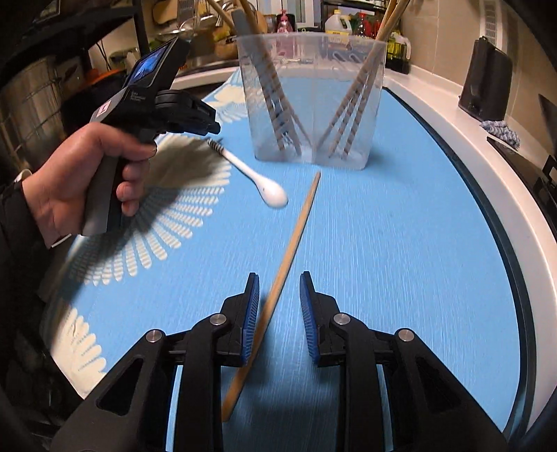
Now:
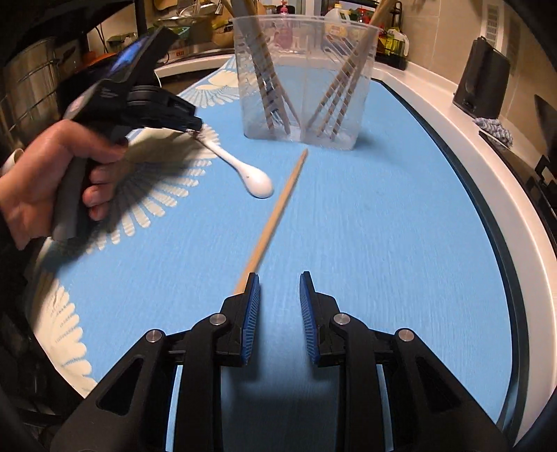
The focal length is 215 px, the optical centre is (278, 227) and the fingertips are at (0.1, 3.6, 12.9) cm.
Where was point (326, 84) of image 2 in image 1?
[336, 103]
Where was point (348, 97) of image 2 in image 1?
[358, 116]
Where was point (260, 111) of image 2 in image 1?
[270, 134]
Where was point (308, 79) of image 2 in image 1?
[317, 98]
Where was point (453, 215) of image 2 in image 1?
[462, 227]
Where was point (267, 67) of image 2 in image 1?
[275, 89]
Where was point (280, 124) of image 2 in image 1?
[291, 145]
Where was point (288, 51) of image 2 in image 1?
[293, 59]
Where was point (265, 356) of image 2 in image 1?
[275, 365]
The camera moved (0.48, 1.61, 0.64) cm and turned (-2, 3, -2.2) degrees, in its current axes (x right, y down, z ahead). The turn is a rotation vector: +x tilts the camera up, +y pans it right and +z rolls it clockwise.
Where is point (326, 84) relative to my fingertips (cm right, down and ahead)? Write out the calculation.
In image 1: (336, 103)
Lens distortion: too large to triangulate
Estimated depth ≈ 18.2 cm
Right of the camera ≈ 5.0 cm
Down from the camera ≈ -14.9 cm
From the fingertips = (right, down, depth) − fingertips = (5.0, -14.9, 18.2) − (0.1, 3.6, 12.9) = (4.9, -18.5, 5.3) cm
Would the fingertips close on that exact spot? no
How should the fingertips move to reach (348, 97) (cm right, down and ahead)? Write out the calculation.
In image 1: (358, 116)
Lens distortion: too large to triangulate
Estimated depth ≈ 18.9 cm
Right of the camera ≈ 7.5 cm
Down from the camera ≈ -13.9 cm
From the fingertips = (right, down, depth) − fingertips = (7.5, -13.9, 18.9) − (0.1, 3.6, 12.9) = (7.4, -17.5, 6.0) cm
Would the fingertips close on that exact spot? no
